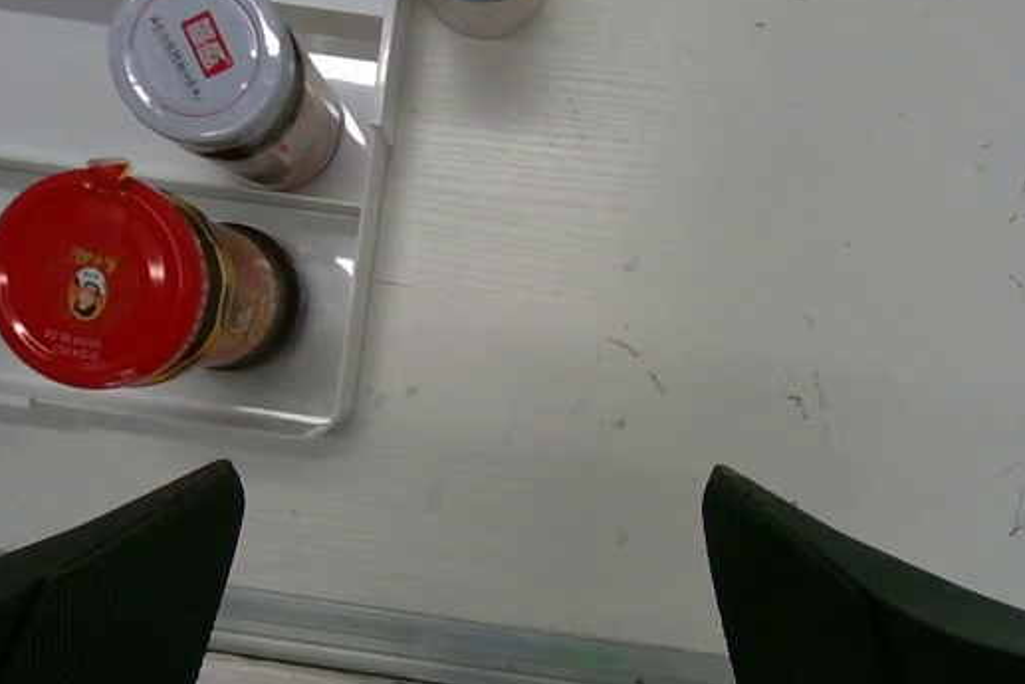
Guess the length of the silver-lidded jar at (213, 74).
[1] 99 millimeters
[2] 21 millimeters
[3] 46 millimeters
1
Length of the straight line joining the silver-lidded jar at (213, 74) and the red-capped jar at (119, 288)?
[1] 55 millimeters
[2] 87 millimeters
2
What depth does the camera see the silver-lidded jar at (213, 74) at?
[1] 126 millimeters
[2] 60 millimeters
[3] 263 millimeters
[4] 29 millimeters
3
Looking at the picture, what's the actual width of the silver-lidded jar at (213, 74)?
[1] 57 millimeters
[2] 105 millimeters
1
